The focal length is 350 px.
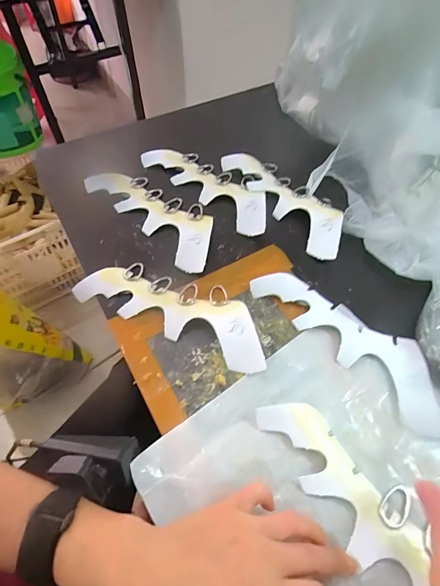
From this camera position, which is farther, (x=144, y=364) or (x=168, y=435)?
(x=144, y=364)

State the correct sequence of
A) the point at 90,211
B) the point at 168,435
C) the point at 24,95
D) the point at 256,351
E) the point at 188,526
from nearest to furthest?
the point at 188,526 → the point at 168,435 → the point at 256,351 → the point at 90,211 → the point at 24,95

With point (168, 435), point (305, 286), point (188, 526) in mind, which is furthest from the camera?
point (305, 286)

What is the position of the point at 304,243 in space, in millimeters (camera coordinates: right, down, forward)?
(107, -64, 446)

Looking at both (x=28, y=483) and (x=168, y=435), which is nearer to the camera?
(x=28, y=483)

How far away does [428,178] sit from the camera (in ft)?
1.436

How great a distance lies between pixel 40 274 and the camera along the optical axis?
1.182m

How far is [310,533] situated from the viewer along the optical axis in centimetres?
25.2

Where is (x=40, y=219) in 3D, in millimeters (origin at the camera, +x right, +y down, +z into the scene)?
(-677, -278, 1323)

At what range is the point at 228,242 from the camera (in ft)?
1.467

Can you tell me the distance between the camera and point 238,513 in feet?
0.822

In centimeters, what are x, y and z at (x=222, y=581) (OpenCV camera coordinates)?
(0.2, 17.3, 21.1)

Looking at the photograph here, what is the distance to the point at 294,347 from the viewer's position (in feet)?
1.180

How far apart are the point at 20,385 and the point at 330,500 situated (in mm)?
880

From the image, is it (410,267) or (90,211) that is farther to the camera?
(90,211)

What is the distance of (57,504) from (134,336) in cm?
16.2

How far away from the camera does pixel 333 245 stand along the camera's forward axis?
1.385 ft

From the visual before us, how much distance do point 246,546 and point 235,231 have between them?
0.332m

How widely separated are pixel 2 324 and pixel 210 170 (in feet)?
2.192

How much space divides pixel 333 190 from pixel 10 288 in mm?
1058

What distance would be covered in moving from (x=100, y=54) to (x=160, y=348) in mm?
1347

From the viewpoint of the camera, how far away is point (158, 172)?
1.736 ft

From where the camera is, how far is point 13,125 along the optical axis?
45.70 inches
